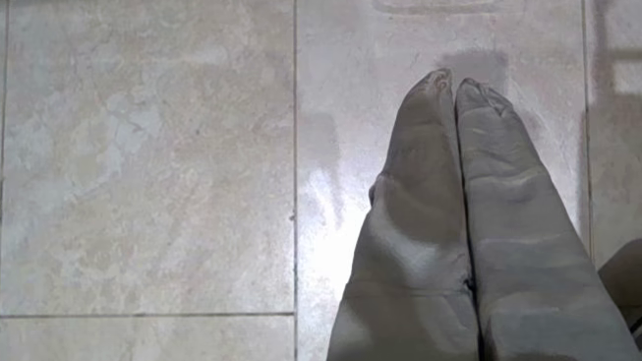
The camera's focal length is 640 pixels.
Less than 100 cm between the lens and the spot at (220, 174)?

Yes.

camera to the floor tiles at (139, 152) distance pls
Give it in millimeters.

767 mm.

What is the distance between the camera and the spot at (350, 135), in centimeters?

74.1 cm.

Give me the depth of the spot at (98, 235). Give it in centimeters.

77.2 cm.

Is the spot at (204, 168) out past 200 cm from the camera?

No.

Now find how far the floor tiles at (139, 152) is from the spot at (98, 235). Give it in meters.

0.104 m.

